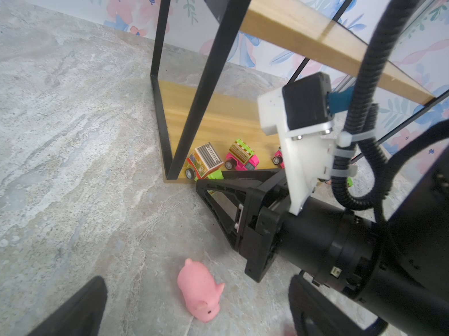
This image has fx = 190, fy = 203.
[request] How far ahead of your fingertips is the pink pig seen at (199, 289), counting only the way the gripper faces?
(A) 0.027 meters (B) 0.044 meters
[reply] B
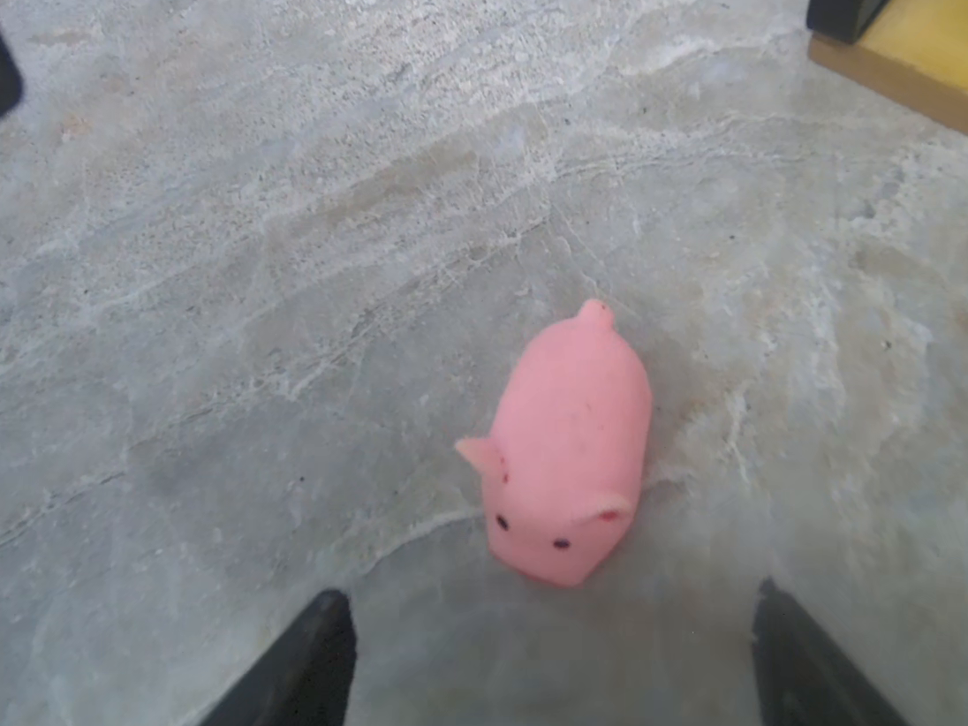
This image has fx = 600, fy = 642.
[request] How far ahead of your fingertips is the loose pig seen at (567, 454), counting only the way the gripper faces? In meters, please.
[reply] 0.021 meters
